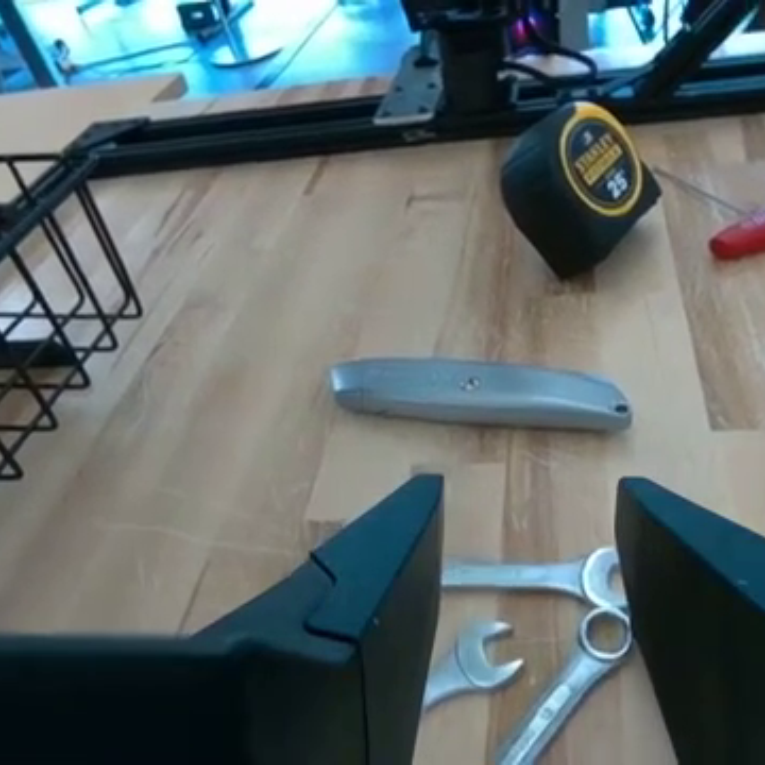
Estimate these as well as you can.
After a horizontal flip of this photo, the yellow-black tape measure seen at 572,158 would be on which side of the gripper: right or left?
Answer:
Left.
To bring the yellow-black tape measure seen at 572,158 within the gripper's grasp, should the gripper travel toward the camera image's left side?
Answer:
No.
